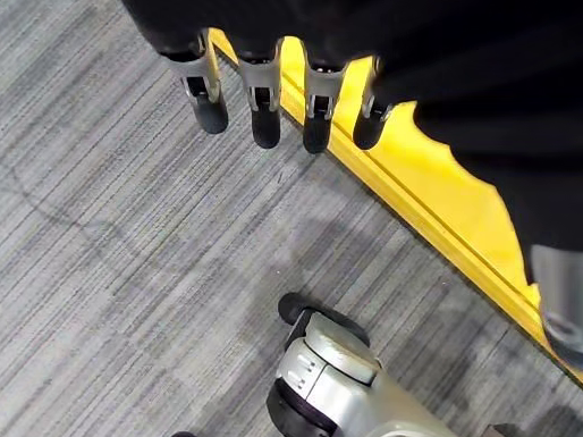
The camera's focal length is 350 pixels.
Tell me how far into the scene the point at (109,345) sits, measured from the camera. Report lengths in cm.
64.7

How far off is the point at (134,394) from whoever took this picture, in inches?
25.1

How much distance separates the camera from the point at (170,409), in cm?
63.3

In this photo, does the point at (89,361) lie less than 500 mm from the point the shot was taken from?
No

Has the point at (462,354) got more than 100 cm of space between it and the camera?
No

